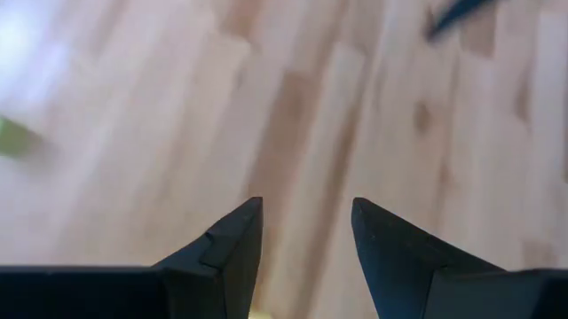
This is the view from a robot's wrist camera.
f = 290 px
Would you say the spot at pixel <471, 100> or the spot at pixel <199, 258> is farther from the camera? -> the spot at pixel <471, 100>
I need the actual distance from the spot at pixel <471, 100> to the spot at pixel <177, 81>, not the on-screen one. -> 306 mm
Please report the distance between the lens and the spot at pixel <498, 147>. -> 294 mm
So how far away from us is the spot at pixel <473, 143> in this picture? -> 292 mm
Let me know the depth of the spot at pixel <177, 81>. -> 278 mm
What's the distance to the spot at pixel <170, 112> from the camera position? -> 270 mm
